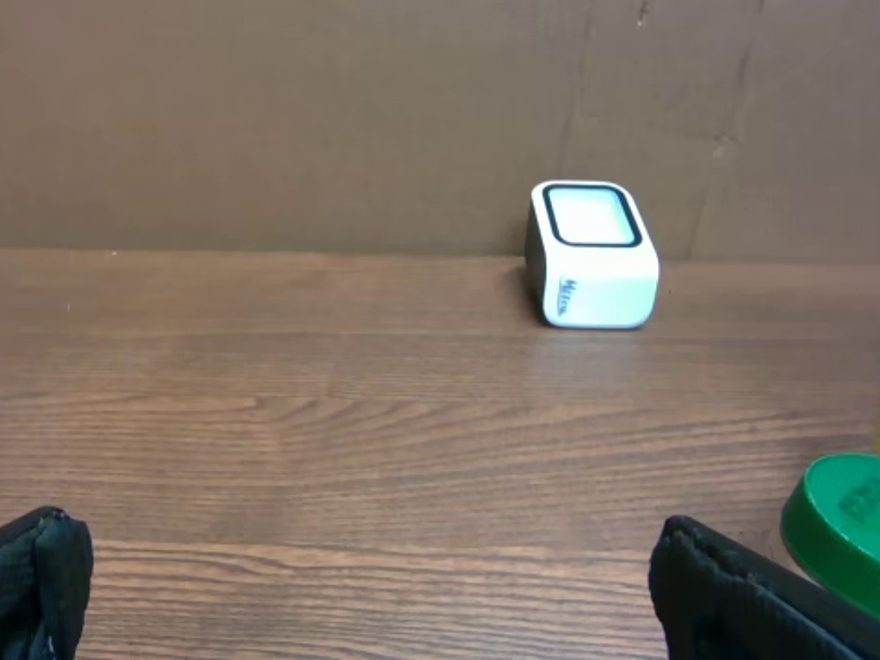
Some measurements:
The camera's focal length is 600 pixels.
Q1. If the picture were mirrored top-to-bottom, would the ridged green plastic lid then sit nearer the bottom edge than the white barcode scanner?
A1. No

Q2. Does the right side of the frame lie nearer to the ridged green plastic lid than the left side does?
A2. Yes

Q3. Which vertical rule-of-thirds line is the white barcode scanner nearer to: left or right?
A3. Right

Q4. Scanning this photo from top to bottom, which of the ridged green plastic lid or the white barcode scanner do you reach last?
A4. The ridged green plastic lid

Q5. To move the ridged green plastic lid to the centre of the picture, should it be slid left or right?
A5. Left

